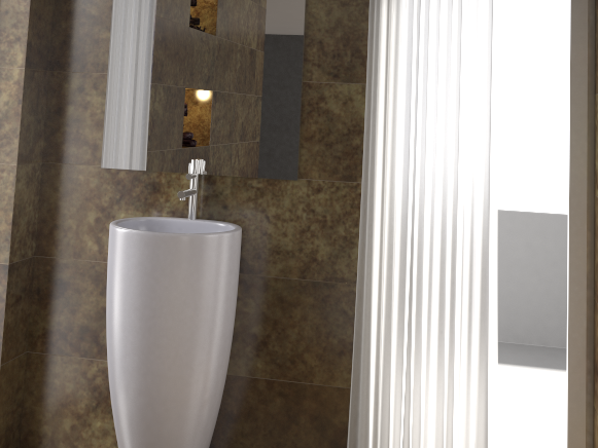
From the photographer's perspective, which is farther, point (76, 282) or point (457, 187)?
point (76, 282)

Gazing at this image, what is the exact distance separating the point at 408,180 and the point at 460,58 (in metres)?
0.47

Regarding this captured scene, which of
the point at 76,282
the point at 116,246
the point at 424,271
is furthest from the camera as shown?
the point at 76,282

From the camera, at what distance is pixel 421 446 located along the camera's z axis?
3.35 meters

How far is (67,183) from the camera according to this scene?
349cm

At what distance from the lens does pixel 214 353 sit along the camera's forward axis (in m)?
3.12

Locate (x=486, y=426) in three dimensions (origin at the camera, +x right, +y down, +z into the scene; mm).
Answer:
(623, 653, 3246)

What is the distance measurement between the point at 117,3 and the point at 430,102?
1.26m

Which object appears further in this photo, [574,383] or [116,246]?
[574,383]

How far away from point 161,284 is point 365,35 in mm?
1133

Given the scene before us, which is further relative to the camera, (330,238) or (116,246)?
(330,238)

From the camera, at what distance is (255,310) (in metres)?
3.41

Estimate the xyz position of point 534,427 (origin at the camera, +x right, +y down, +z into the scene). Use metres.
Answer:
(1.04, 0.87, 4.31)

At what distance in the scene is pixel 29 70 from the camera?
10.8 feet

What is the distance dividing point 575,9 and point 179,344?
1807 millimetres

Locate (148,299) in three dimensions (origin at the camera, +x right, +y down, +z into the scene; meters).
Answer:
(-0.49, 0.23, 3.01)

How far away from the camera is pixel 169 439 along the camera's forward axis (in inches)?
123

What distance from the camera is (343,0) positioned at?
3.22 m

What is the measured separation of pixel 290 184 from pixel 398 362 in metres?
0.71

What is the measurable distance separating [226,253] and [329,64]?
30.7 inches

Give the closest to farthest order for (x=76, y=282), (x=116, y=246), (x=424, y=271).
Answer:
(x=116, y=246)
(x=424, y=271)
(x=76, y=282)

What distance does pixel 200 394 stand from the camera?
3.12 meters

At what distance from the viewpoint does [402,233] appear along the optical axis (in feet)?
10.6
